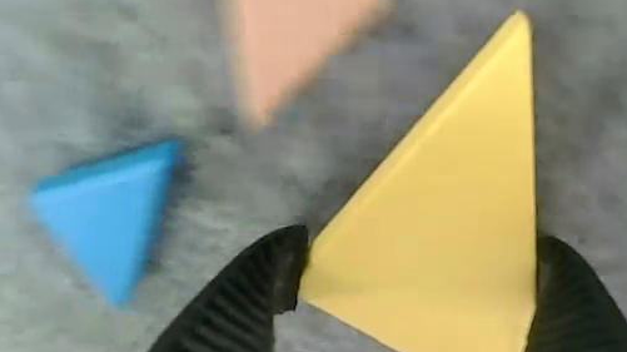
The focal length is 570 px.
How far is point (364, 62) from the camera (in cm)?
10.0
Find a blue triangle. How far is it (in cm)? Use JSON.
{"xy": [104, 212], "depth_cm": 11.6}
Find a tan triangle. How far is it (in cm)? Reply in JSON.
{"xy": [279, 18], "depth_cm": 9.7}
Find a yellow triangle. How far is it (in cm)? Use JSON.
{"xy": [449, 229], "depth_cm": 11.1}
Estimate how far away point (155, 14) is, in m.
0.100
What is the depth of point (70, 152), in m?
0.118
